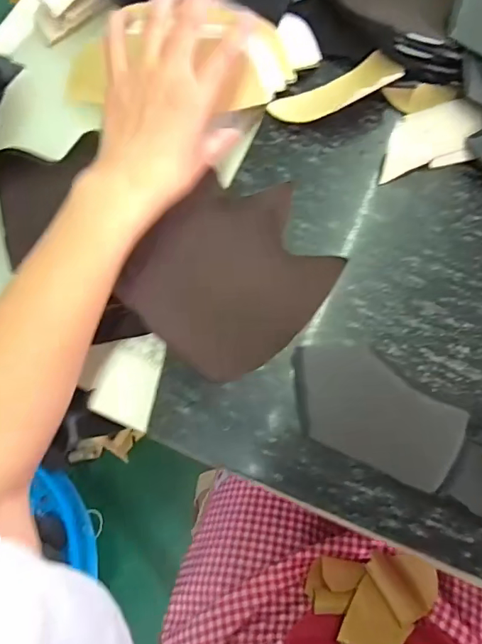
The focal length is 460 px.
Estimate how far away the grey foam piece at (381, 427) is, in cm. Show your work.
Endpoints: (294, 361), (463, 446)
Actual size ≈ 13.9 cm
Size in pixels = √((463 − 294)² + (446 − 361)²) = 189 px
Depth = focal length × actual size ÷ size in pixels = 460 × 13.9 ÷ 189 = 33.8 cm
